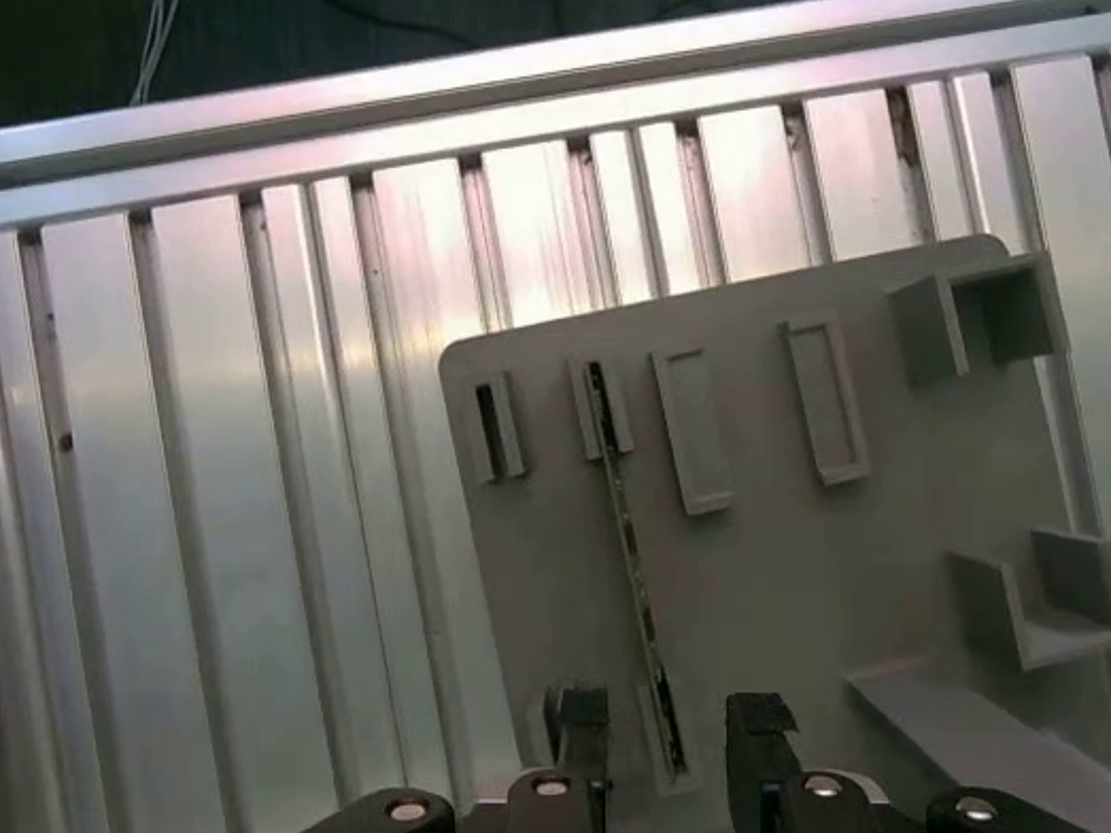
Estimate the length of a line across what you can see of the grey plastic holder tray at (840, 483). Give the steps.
Real size ≈ 20.3 cm
Edges: (497, 637), (1065, 519)
Size in the image = √((1065 - 497)² + (637 - 519)²) = 580 px
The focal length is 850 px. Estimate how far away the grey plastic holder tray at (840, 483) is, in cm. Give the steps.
Depth = focal length × real size / size in the image = 850 × 20.3 / 580 = 29.8 cm
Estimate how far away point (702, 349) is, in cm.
28.4
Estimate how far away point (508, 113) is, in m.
0.304
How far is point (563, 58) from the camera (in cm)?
30.4
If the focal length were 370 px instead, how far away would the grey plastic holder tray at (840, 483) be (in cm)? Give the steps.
Depth = focal length × real size / size in the image = 370 × 20.3 / 580 = 12.9 cm
